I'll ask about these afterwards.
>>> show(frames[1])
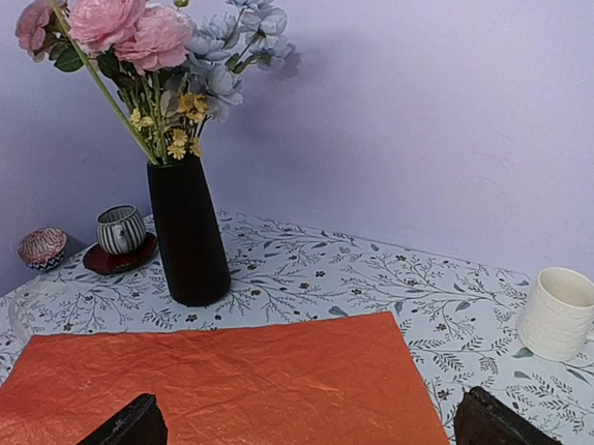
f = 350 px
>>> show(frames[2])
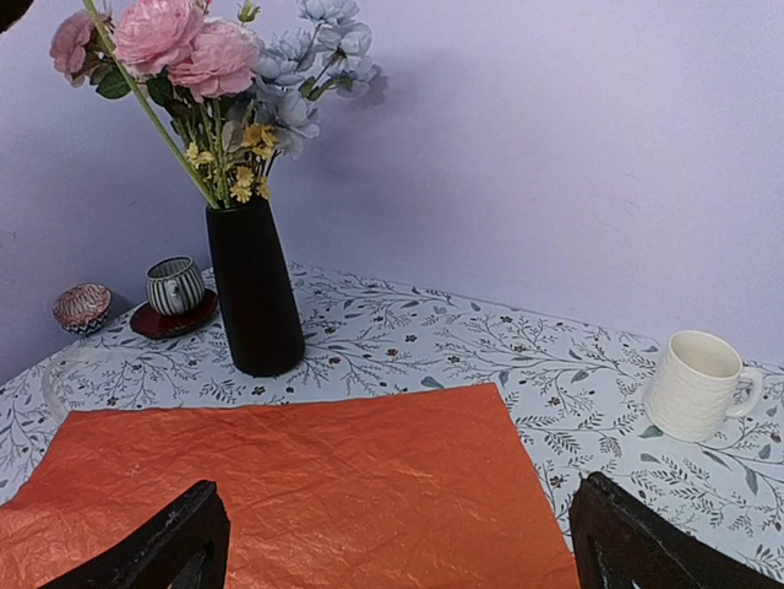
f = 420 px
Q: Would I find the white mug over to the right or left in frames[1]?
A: right
